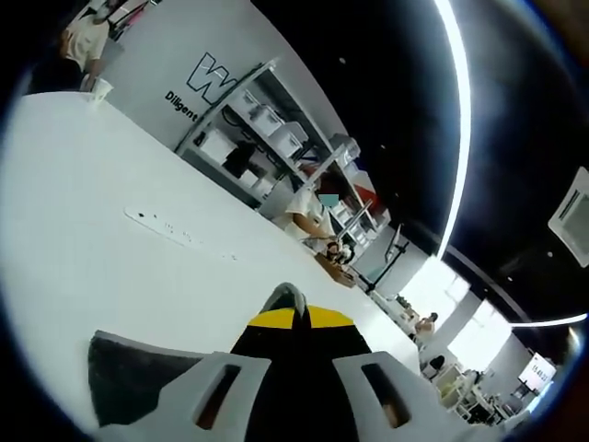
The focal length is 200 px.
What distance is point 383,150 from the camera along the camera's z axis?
10.025ft

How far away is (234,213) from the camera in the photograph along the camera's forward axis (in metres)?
0.724

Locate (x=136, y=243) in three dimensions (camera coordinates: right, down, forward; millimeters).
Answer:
(-221, 32, 199)

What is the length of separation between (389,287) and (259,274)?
217.87 inches

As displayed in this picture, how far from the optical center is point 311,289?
2.167 ft

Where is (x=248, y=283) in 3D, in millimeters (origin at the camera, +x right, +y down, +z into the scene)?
(-101, 128, 376)

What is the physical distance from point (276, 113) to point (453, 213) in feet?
9.511

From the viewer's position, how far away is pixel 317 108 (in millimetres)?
2682

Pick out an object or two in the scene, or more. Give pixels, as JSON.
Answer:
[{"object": "table", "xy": [111, 259]}]

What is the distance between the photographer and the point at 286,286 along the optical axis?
0.123 metres

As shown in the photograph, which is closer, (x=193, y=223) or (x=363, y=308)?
(x=193, y=223)

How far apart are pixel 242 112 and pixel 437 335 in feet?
21.274

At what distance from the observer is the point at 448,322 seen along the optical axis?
3.632m

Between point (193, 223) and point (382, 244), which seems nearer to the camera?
point (193, 223)

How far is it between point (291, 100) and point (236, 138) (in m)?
0.869

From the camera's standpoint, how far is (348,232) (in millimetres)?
3759

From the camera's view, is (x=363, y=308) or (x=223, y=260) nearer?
(x=223, y=260)

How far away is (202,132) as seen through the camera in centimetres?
186.7
